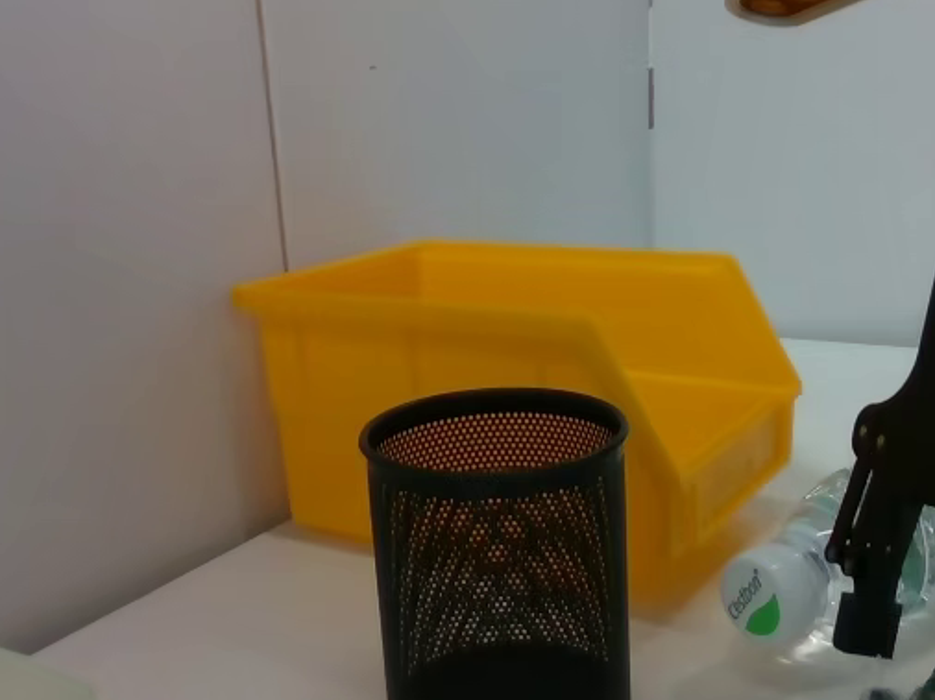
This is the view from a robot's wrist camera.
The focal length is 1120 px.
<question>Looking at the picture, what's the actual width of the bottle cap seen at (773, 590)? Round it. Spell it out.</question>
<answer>Three centimetres</answer>
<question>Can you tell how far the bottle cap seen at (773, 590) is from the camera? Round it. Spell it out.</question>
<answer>Thirty-eight centimetres</answer>
